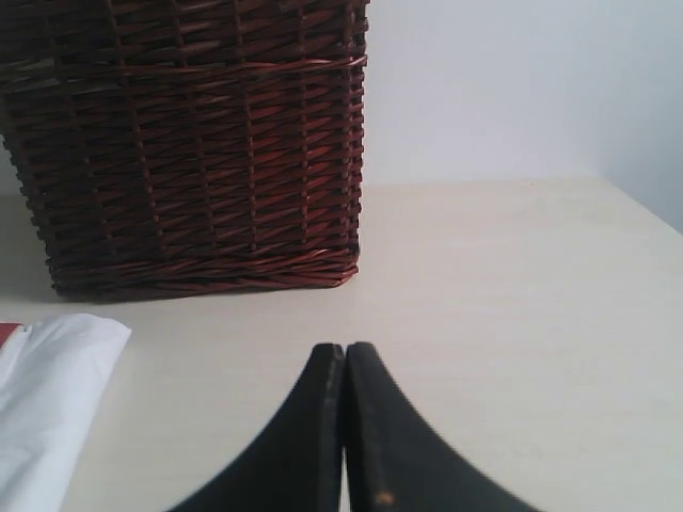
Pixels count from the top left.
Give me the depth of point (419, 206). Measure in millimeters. I'd say 654 mm.
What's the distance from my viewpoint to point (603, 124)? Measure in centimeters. About 71.3 cm from the camera.
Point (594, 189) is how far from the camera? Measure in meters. That's 0.709 m.
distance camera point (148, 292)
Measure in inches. Point (148, 292) sits about 18.7 in away.
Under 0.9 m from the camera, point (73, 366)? yes
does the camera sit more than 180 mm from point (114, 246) yes
